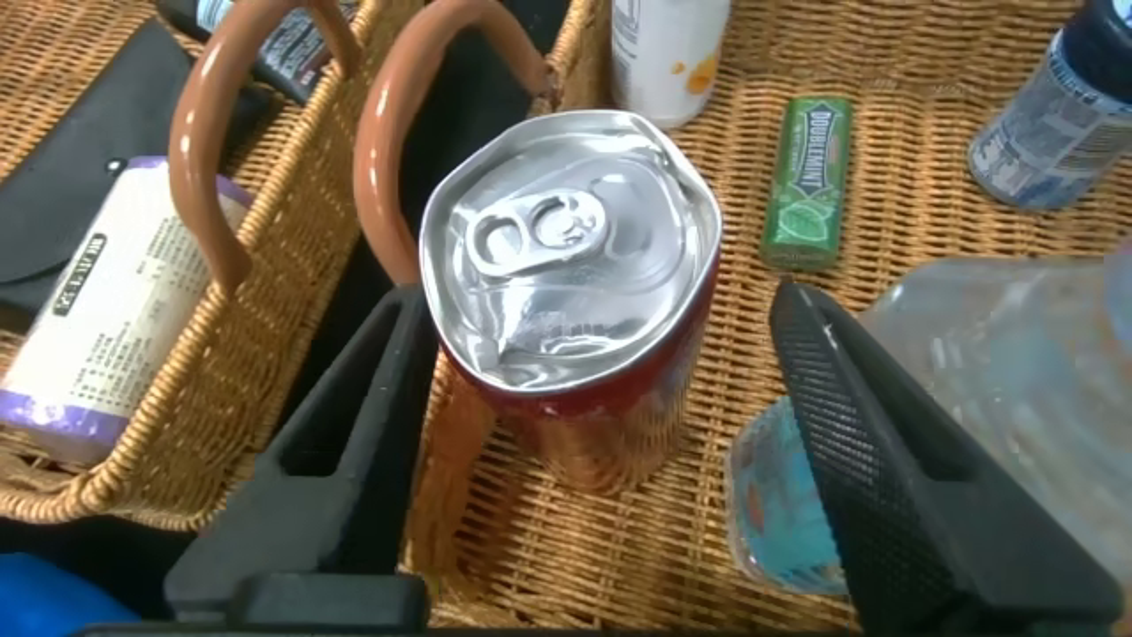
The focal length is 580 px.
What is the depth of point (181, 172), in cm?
17.4
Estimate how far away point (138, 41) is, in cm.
30.6
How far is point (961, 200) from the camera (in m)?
0.265
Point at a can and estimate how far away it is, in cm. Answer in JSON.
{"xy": [665, 29], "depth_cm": 23.8}
